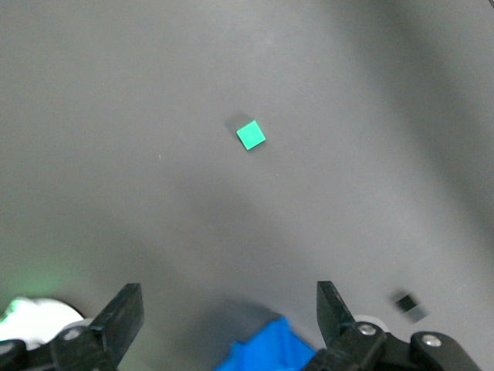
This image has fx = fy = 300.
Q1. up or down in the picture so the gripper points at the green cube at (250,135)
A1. Up

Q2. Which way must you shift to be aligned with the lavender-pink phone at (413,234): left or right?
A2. Can't see any lavender-pink phone

